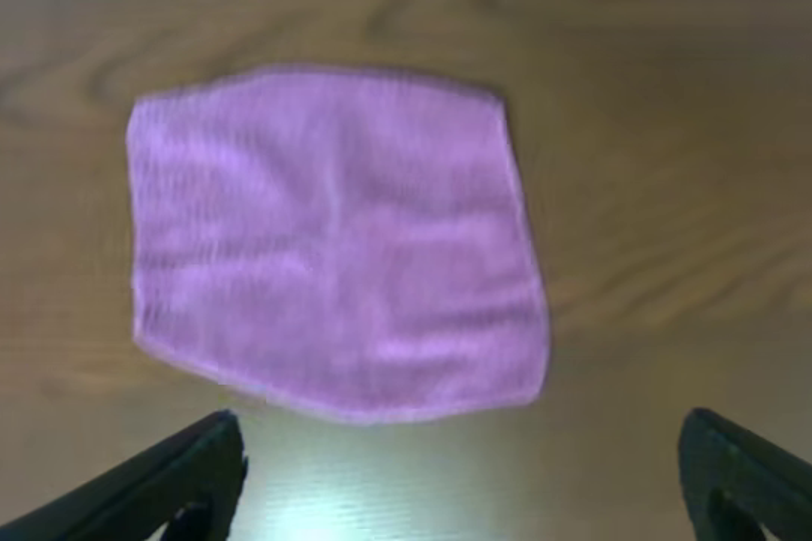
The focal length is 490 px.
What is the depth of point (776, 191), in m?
0.358
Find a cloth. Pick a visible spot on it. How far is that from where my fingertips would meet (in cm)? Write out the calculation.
Where the fingertips would meet: at (453, 447), depth ≈ 9.5 cm
Cloth: at (334, 242), depth ≈ 37.2 cm
Ahead = object depth − fingertip depth = 37.2 − 9.5 = 27.7 cm
Right of the fingertips ≈ -9.1 cm
Down from the fingertips ≈ -5.4 cm
Distance = √(ahead² + right² + down²) = √(27.7² + (-9.1)² + (-5.4)²) = 29.7 cm
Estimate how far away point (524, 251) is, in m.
0.364
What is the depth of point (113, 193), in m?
0.393
